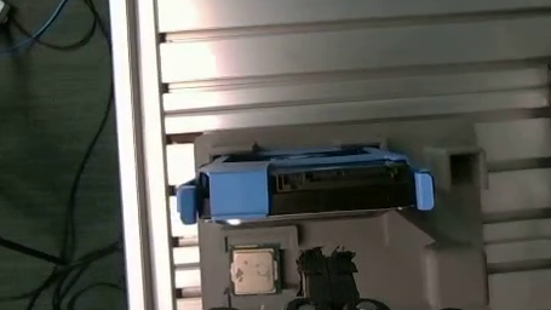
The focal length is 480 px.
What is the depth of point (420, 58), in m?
0.378
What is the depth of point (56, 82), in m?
1.195
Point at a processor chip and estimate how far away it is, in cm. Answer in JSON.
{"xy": [253, 264], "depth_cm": 34.9}
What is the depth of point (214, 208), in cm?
21.3
